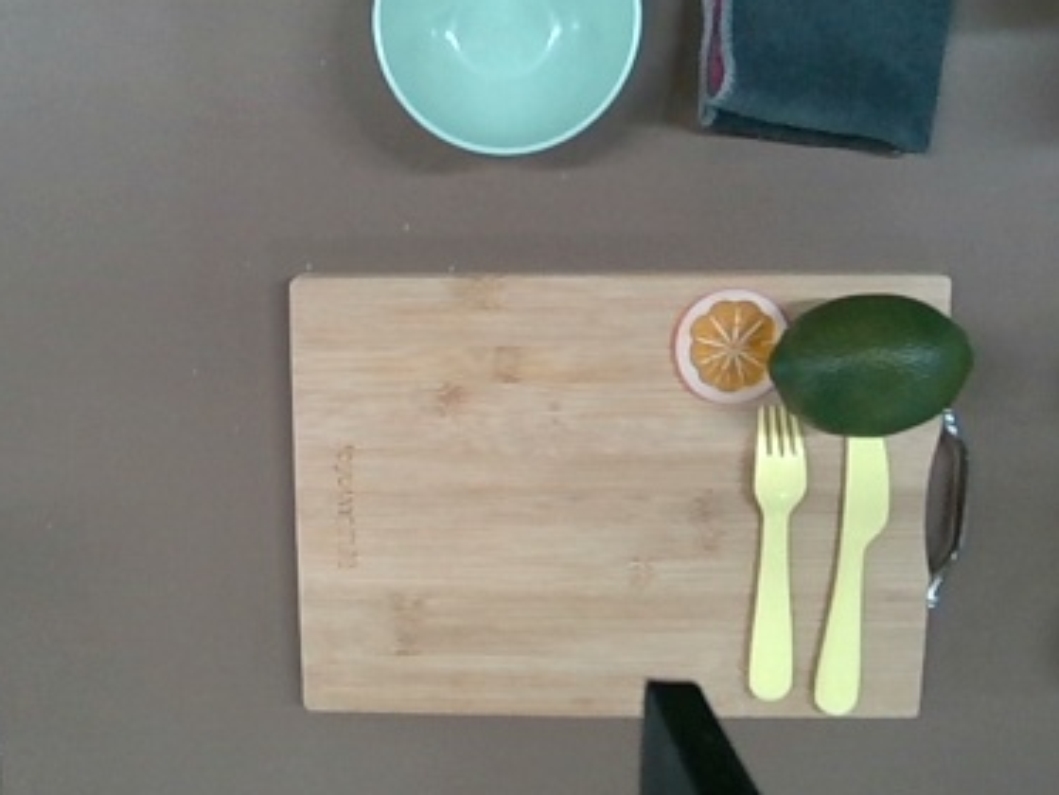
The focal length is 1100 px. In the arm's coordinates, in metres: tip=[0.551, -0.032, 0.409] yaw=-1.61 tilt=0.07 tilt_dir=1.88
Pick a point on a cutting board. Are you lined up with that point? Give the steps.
Cutting board: at (623, 486)
Spot straight below the gripper: (426, 312)
Error right in the image ≈ 0.101 m
Error up in the image ≈ -0.091 m
Image right, in the arm's axes = (cos(yaw), sin(yaw)) = (cos(-1.61), sin(-1.61)) = (-0.039, -0.999)
Image up, in the arm's axes = (-sin(yaw), cos(yaw)) = (0.999, -0.039)
Move = error right × image right + error up × image up = 0.101 × (-0.039, -0.999) + (-0.091) × (0.999, -0.039) = (-0.095, -0.097) m
Target = tip + move = (0.551, -0.032) + (-0.095, -0.097) = (0.456, -0.129) m
Distance to move = √((-0.095)² + (-0.097)²) = 0.136 m
Lined up (within 0.02 m)? 0.136 ≥ 0.02, so no
